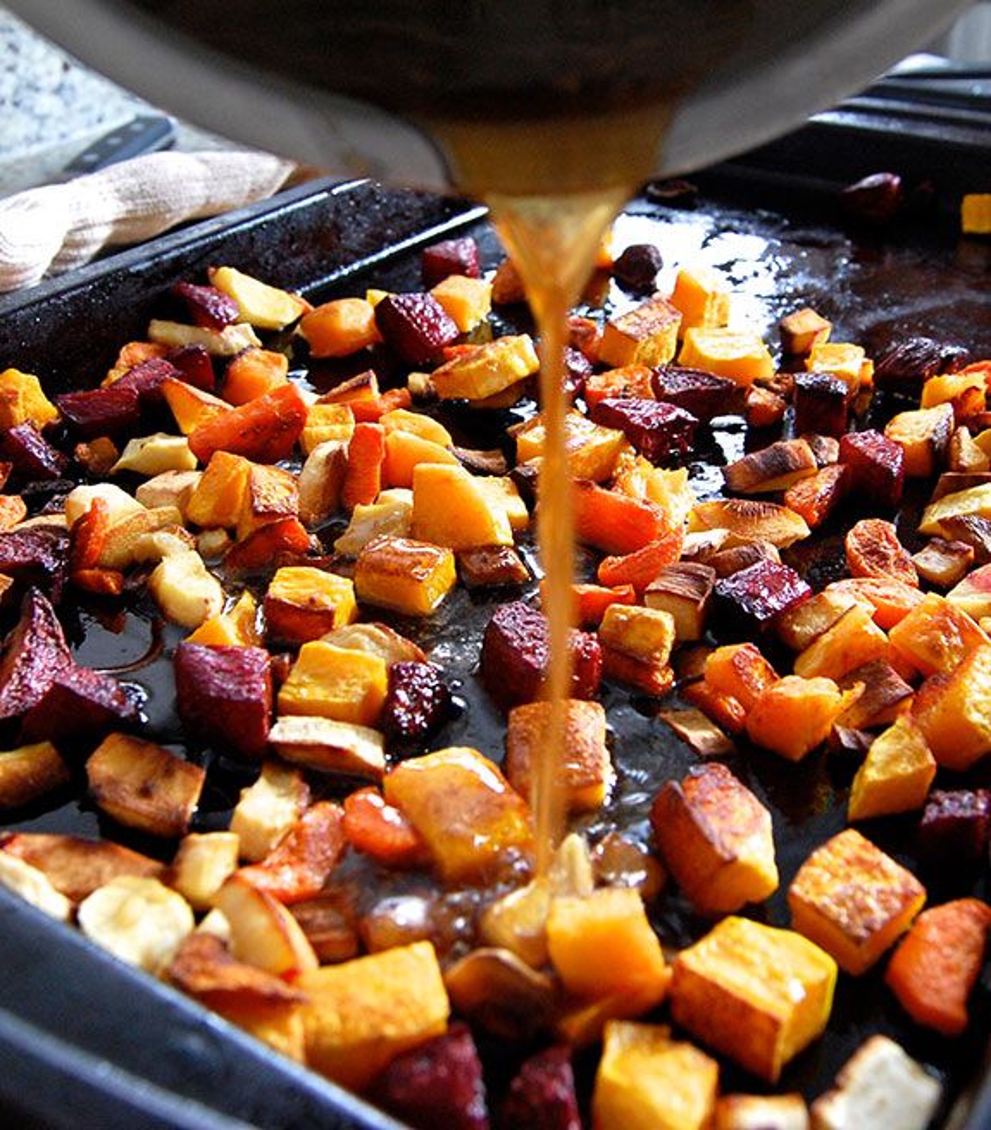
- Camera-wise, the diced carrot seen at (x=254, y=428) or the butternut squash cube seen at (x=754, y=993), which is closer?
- The butternut squash cube
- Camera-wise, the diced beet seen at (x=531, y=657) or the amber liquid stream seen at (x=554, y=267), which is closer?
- The amber liquid stream
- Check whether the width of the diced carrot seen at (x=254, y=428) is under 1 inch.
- Yes
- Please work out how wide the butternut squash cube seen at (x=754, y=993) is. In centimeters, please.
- 2.3 centimeters
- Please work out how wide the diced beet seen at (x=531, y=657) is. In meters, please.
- 0.024 meters
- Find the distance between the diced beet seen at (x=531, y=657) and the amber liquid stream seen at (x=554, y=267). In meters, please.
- 0.096 meters
